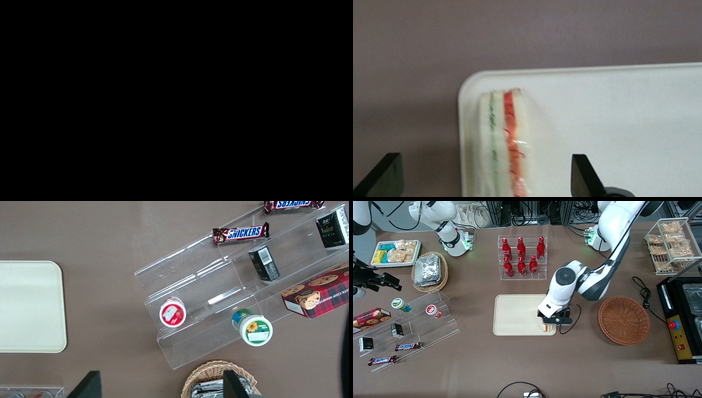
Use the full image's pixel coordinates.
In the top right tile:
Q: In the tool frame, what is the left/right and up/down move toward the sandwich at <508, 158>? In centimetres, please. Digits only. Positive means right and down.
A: 1.1, 5.9
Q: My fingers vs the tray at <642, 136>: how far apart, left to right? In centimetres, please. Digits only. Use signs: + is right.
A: 17.5
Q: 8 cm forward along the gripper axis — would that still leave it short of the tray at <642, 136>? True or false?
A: true
